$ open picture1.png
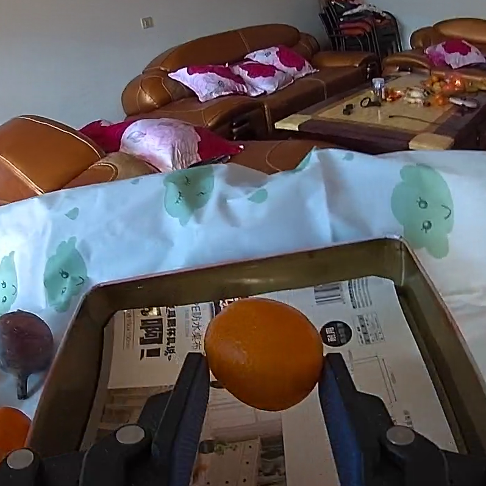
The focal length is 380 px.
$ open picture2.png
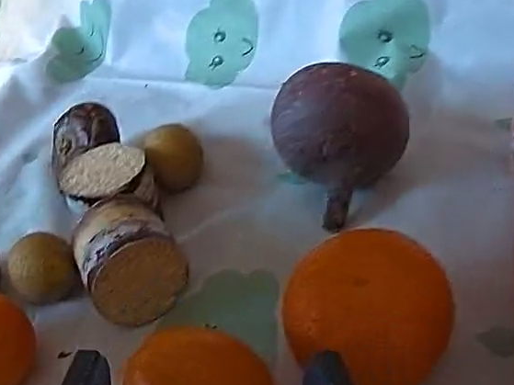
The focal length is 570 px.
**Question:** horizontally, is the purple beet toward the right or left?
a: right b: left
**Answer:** a

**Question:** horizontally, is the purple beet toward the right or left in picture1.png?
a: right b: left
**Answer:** b

